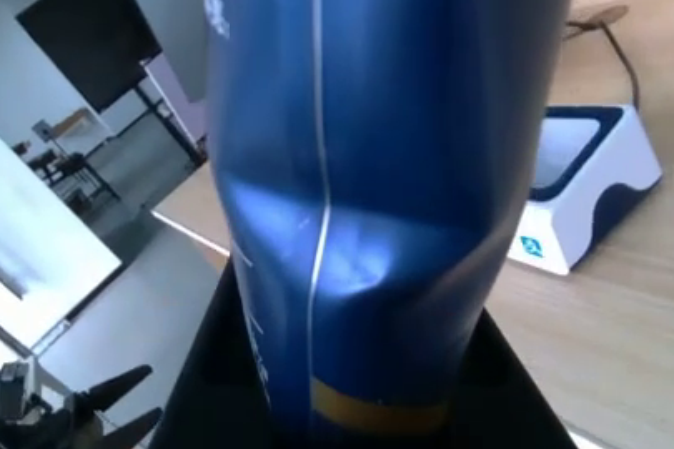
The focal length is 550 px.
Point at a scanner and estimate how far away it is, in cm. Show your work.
Pixel: (581, 185)
Endpoints: (570, 271), (613, 106)
Size in pixels = sqrt((613 - 570)**2 + (271 - 106)**2) = 171 px
Physical size ~ 12.2 cm
Distance = focal length * physical size / size in pixels = 550 * 12.2 / 171 = 39.2 cm
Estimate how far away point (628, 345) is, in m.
0.327
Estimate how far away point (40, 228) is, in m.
3.578
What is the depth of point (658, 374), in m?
0.304
